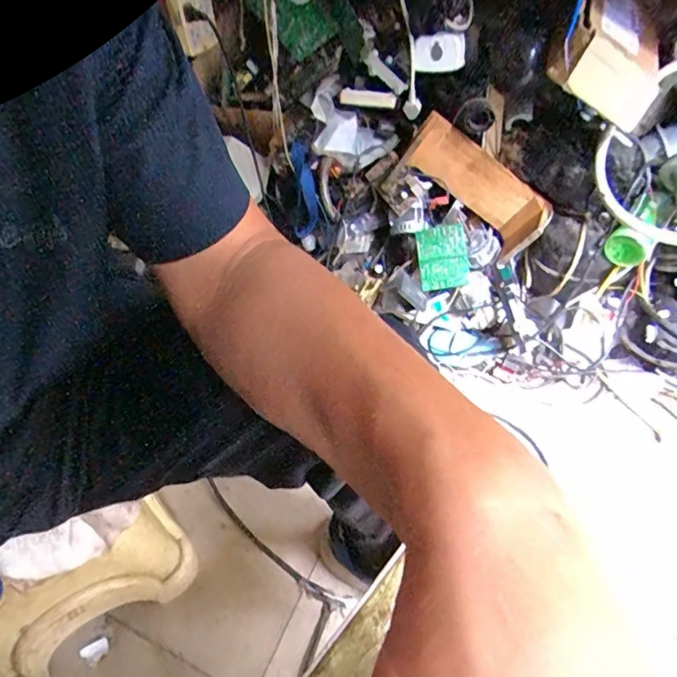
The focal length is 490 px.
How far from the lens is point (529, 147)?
990mm

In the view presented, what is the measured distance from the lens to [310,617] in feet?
2.31

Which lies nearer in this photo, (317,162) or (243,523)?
(243,523)

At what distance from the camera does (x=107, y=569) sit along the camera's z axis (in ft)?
2.07

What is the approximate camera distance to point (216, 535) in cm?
78.4

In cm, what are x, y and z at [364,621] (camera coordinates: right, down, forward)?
(1.5, 16.1, 28.2)

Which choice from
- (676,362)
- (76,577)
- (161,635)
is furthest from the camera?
(676,362)

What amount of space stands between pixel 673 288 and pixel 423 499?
1.00 meters

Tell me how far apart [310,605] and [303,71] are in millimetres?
930

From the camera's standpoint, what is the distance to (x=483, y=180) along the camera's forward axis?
0.99 meters

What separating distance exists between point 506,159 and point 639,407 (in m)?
0.54

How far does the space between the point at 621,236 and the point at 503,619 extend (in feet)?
2.97

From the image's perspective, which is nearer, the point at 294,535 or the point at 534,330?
the point at 294,535

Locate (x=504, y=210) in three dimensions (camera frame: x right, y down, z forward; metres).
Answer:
(0.338, -0.261, 1.006)

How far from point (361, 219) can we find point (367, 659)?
0.95 metres

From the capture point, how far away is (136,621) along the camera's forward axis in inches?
27.71

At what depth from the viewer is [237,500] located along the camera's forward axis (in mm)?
819

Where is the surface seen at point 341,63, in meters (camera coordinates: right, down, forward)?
(0.005, -0.527, 0.947)

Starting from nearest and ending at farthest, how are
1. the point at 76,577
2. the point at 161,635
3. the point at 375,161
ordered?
the point at 76,577
the point at 161,635
the point at 375,161

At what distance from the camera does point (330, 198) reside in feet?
3.33

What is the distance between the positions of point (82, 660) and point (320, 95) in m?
1.01

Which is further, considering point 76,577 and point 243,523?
point 243,523

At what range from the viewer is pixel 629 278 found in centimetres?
93.0
